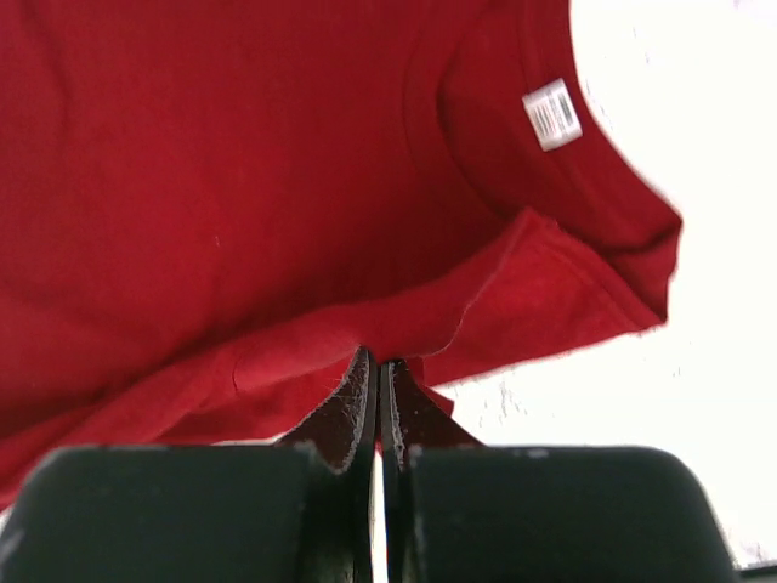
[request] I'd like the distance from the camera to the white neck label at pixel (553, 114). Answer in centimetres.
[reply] 23.9 centimetres
